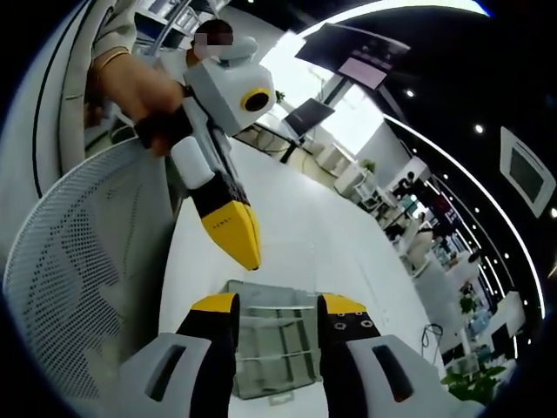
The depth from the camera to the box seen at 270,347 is 22 cm.
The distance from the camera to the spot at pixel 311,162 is 456 cm.
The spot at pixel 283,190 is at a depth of 63 cm.
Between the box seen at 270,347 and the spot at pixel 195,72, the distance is 34 cm.
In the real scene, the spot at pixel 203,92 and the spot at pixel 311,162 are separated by 469 cm, point to point.
